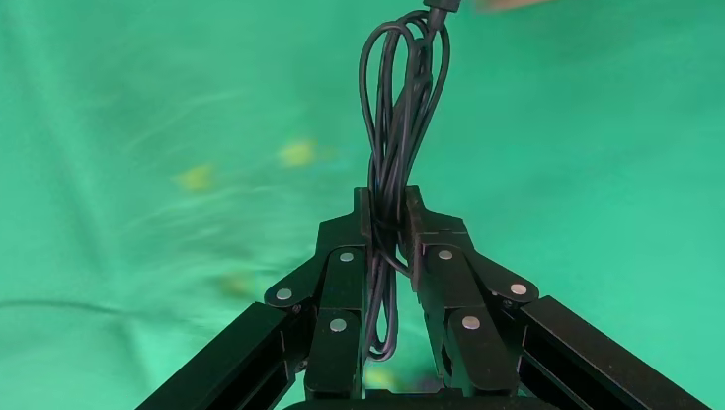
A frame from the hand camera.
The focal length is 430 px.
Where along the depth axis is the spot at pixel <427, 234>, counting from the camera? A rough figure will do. 125 millimeters.
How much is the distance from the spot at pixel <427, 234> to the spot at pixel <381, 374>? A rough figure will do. 132 millimeters.
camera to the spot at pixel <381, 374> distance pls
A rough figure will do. 229 millimeters.
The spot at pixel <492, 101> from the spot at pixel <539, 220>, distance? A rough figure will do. 70 millimeters.
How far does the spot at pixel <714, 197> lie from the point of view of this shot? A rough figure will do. 248 millimeters.
